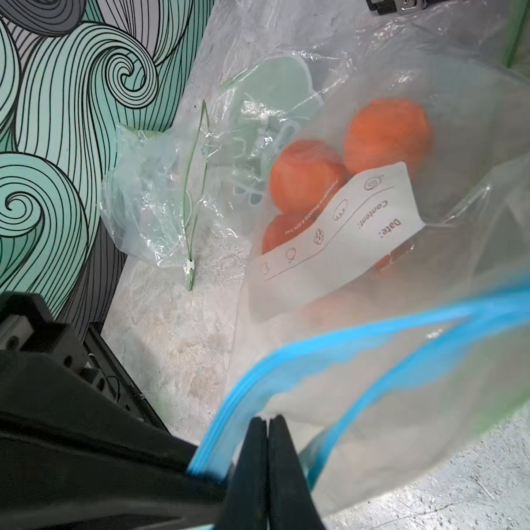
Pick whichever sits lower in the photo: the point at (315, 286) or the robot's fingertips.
the robot's fingertips
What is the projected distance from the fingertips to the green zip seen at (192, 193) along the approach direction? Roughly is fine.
41 cm
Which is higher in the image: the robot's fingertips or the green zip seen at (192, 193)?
the green zip seen at (192, 193)
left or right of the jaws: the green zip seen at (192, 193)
left
